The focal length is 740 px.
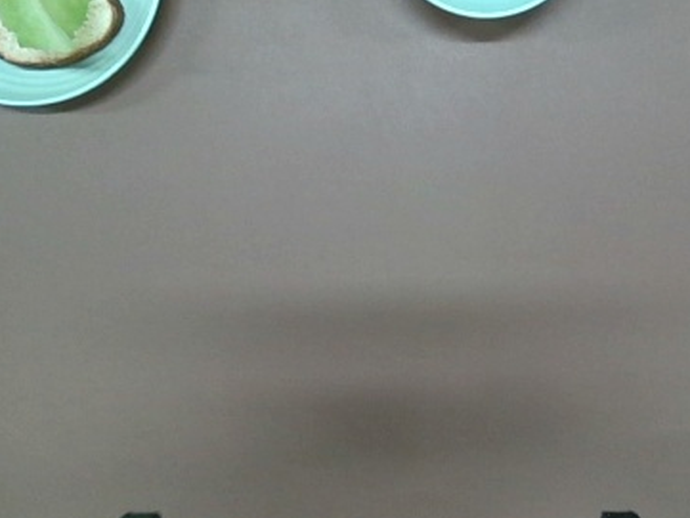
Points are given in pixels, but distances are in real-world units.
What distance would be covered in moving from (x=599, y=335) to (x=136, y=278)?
34.5 cm

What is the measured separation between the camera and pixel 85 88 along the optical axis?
0.526m

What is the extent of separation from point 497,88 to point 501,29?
0.136 feet

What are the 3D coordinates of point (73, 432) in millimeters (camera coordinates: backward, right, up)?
(-591, -204, -132)

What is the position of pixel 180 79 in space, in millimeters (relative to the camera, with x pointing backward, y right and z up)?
(-542, -115, 128)

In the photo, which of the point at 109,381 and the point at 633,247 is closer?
the point at 633,247

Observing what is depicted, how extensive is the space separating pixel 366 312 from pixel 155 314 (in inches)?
6.15

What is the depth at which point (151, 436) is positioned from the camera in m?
0.584

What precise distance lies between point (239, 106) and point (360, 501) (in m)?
0.310

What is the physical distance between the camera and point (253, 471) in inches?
22.82

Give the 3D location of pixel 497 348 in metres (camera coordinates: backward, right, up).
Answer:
(-0.545, 0.115, -0.067)

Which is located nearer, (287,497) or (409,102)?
(409,102)

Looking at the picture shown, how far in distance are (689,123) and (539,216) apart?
126mm

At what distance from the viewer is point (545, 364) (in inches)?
21.36

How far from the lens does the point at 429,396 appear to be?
556 millimetres

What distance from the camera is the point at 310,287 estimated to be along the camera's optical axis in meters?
0.553

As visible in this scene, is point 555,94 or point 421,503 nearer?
point 555,94

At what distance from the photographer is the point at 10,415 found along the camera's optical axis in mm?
594

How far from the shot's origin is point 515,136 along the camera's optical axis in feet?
1.709

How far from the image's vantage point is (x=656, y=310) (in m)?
0.528

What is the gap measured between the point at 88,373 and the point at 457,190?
309 millimetres
